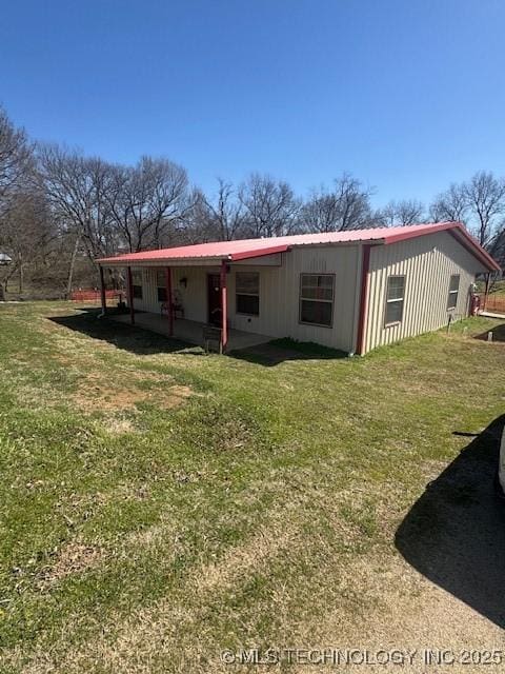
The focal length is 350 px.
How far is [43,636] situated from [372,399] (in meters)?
5.09

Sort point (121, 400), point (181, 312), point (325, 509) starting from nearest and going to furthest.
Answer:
point (325, 509) → point (121, 400) → point (181, 312)

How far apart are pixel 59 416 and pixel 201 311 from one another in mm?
8480

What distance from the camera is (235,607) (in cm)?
222

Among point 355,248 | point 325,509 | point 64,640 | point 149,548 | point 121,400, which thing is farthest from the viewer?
point 355,248

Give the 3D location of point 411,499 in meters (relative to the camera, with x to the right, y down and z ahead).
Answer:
(1.52, 1.55, 3.36)

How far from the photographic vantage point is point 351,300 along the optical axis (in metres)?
8.42

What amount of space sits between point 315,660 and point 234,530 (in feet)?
3.55

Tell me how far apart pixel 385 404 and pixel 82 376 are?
16.8 ft

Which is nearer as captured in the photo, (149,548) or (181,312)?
(149,548)

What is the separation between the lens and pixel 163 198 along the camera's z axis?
3462 centimetres

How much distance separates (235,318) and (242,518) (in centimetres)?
881

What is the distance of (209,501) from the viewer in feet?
10.5

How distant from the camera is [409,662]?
1939mm

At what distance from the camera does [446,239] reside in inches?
450

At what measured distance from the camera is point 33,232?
74.5 ft

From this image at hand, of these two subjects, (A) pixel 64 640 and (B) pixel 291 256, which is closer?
(A) pixel 64 640

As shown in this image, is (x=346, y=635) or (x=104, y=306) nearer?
(x=346, y=635)

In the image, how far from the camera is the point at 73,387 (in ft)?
18.2

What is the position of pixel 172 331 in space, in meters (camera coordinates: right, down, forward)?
(-2.41, -0.17, 10.55)

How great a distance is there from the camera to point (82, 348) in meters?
8.66

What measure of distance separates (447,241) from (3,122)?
21456mm

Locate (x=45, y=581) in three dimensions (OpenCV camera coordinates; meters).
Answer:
(-1.35, 1.60, 2.31)
